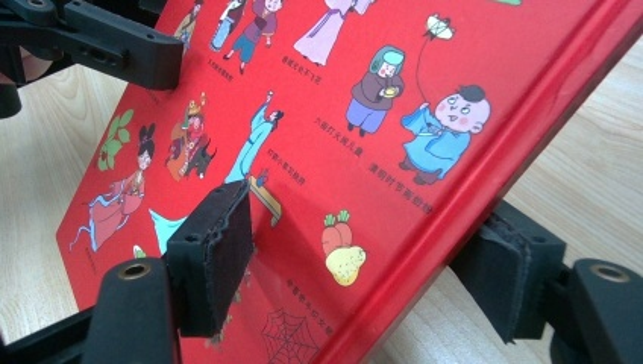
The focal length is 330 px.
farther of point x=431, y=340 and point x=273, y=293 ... Point x=431, y=340.
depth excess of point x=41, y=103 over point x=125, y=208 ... 146mm.
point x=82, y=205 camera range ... 179mm.
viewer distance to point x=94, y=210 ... 171mm.
